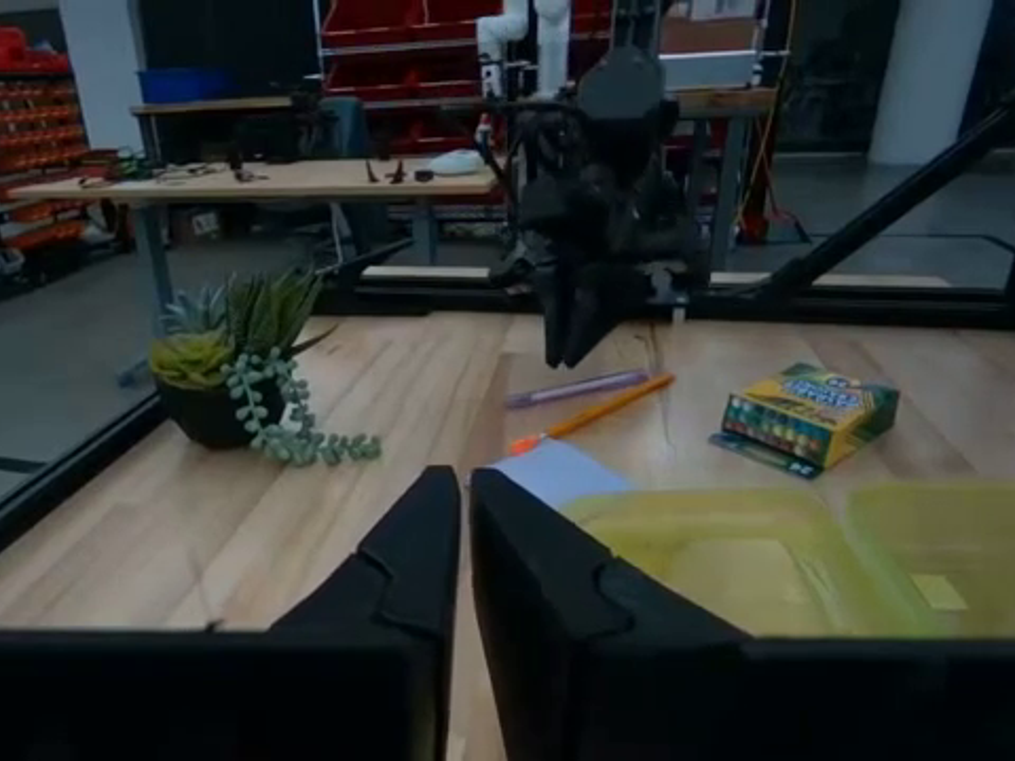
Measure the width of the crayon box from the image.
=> 4.1 inches
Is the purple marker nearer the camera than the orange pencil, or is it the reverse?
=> the orange pencil
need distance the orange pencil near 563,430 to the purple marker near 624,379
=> 4.5 inches
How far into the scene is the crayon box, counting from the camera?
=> 17.6 inches
